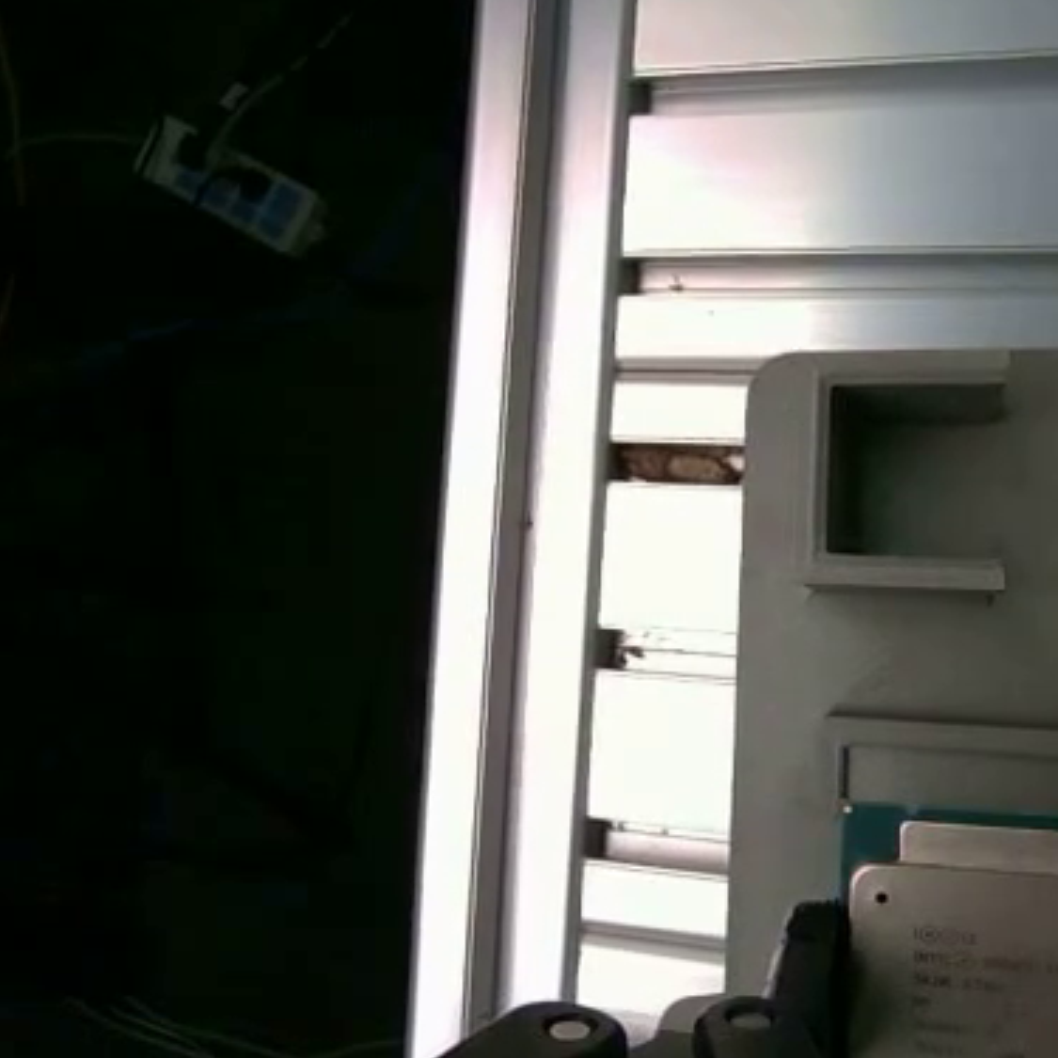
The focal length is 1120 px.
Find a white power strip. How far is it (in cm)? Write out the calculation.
Location: (280, 213)
Edge pixels: (218, 217), (250, 155)
Apparent span = √((250 - 218)² + (217 - 155)²) = 70 px
Actual span ≈ 7.3 cm
Depth = focal length × actual span / apparent span = 1120 × 7.3 / 70 = 116.8 cm
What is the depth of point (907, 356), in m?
0.183
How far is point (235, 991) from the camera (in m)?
1.114
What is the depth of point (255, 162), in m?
1.161
